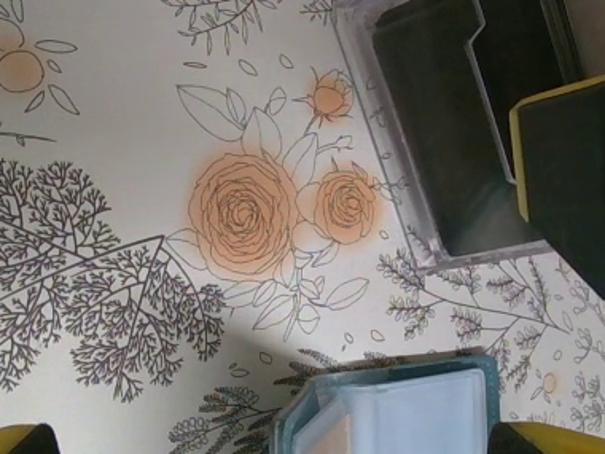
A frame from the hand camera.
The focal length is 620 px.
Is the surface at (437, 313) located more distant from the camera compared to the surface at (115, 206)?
Yes
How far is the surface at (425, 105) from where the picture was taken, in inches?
8.5 inches
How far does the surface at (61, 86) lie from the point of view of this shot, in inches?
6.5 inches
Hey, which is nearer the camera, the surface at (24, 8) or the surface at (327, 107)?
The surface at (24, 8)
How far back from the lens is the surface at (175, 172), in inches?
7.3 inches
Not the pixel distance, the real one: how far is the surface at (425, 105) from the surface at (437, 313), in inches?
3.2 inches
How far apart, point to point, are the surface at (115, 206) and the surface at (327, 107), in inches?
3.4 inches
